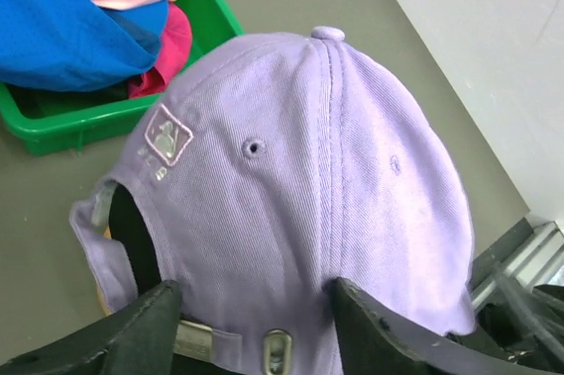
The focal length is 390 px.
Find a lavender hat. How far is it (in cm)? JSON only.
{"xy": [326, 168], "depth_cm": 13.4}
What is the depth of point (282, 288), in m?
0.135
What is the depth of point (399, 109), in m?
0.150
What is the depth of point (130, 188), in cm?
14.3
